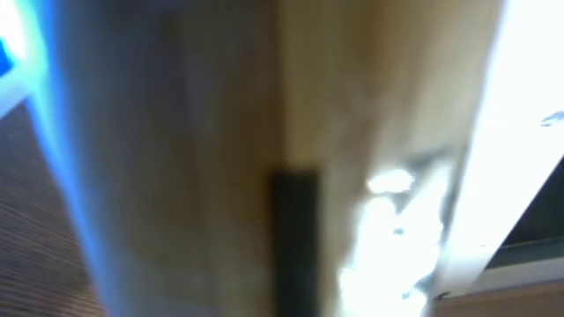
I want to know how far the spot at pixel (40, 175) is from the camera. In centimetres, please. 14.7 centimetres
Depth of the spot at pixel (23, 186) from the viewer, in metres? 0.139 metres
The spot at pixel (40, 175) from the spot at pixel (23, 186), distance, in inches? 0.4 inches
